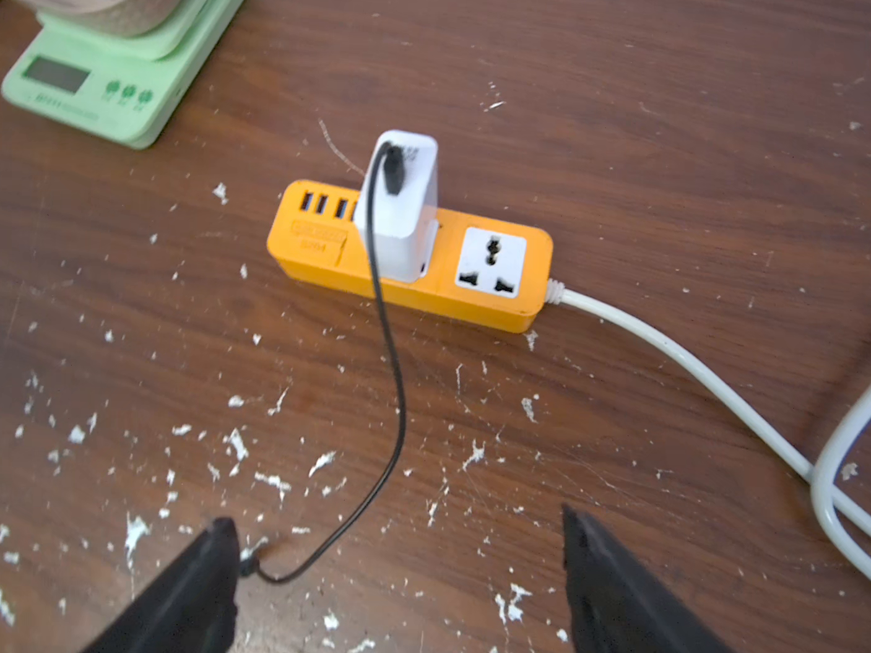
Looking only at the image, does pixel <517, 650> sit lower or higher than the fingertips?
Lower.
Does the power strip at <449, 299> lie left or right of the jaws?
Right.
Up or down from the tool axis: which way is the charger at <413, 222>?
Up.
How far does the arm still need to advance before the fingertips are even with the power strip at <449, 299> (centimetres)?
14.3 cm.
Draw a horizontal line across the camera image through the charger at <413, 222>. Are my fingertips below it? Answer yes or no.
Yes.
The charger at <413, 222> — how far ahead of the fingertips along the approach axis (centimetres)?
12.1 cm.
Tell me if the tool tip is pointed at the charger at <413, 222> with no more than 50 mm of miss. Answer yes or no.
Yes.
